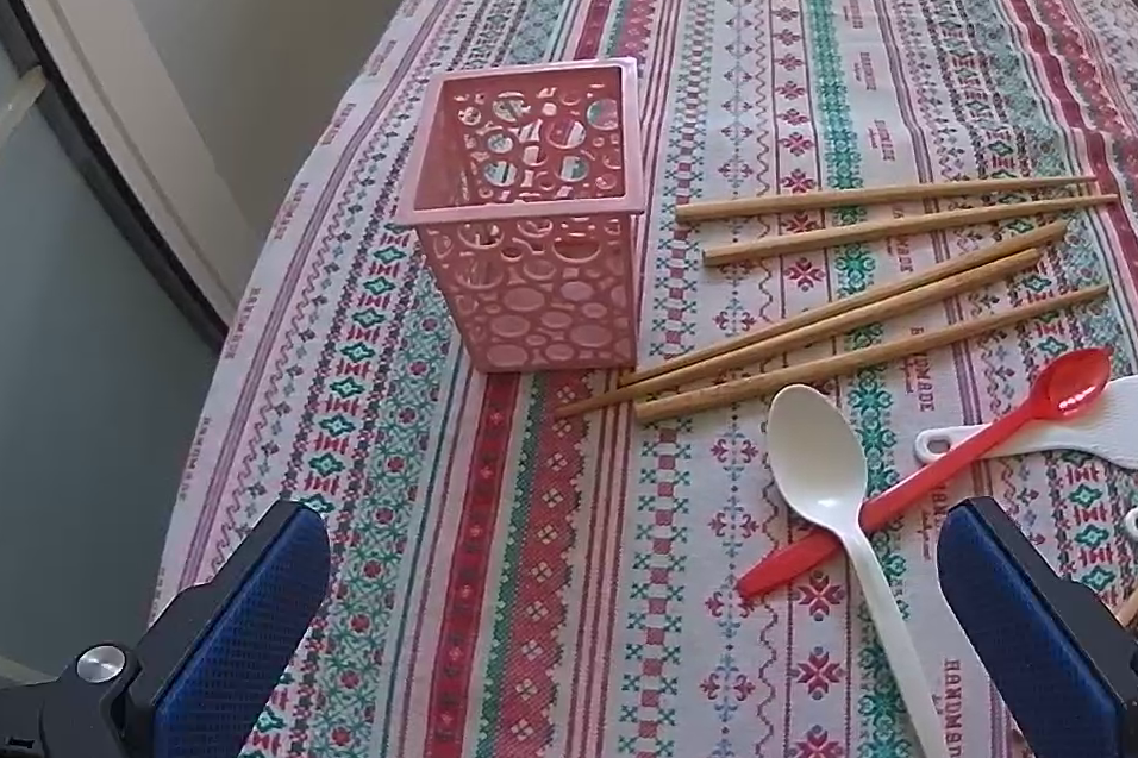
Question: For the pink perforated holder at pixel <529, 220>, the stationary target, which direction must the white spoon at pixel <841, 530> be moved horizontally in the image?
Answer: Left

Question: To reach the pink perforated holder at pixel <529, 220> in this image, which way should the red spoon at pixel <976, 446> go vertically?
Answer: Up

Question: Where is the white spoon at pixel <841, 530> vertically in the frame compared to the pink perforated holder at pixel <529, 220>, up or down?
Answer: Down

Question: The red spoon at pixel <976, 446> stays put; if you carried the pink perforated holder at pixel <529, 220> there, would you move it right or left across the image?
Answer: Right

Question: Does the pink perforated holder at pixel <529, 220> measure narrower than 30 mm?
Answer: No

